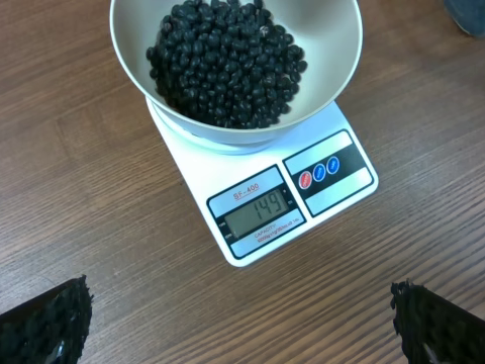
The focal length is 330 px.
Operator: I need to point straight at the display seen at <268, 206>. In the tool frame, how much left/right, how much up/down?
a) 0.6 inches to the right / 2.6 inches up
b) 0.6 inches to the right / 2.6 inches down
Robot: b) 0.6 inches to the right / 2.6 inches down
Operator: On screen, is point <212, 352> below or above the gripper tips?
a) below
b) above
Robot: a) below
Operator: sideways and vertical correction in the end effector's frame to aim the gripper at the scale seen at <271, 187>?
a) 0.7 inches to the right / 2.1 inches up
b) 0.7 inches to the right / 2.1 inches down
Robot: b) 0.7 inches to the right / 2.1 inches down
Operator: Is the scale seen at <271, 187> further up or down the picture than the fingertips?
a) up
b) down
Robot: a) up
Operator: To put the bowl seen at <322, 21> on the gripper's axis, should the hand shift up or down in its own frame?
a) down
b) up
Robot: b) up
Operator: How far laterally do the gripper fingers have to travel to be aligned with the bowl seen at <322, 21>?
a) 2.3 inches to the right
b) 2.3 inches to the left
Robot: a) 2.3 inches to the right
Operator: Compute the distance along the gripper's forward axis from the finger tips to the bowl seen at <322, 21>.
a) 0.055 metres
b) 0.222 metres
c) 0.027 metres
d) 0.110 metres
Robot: b) 0.222 metres
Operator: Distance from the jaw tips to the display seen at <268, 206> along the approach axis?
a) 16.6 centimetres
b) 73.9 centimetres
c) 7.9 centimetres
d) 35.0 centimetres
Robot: a) 16.6 centimetres
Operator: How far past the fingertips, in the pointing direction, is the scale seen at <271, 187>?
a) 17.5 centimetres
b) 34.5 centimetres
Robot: a) 17.5 centimetres
